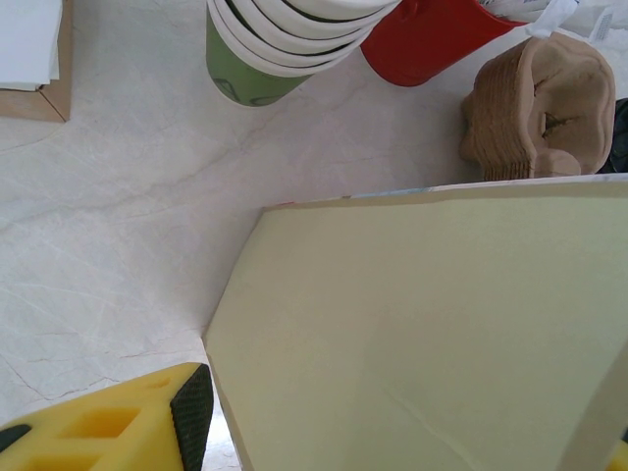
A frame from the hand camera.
Locate a red holder and estimate the distance from the camera (mm).
(x=421, y=44), 281 millimeters
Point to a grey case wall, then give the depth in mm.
Not visible
what depth is the table at pixel (x=117, y=196) at
(Unit: mm)
265 millimeters
